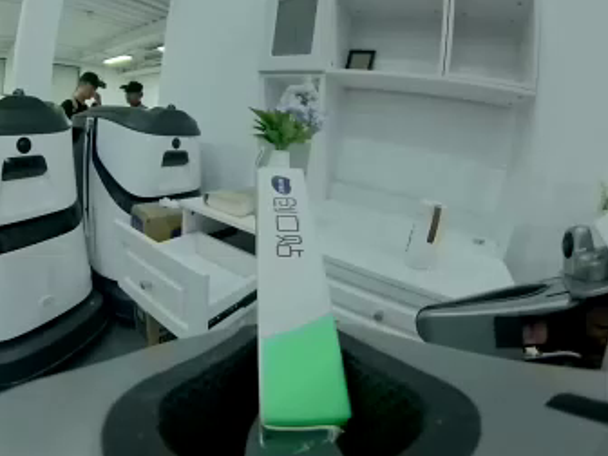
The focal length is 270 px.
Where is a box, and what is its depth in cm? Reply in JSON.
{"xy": [295, 301], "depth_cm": 10.0}
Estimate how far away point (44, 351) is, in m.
0.756
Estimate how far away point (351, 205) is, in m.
1.181
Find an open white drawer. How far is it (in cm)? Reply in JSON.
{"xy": [198, 274], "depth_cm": 51.6}
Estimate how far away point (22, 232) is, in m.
0.741
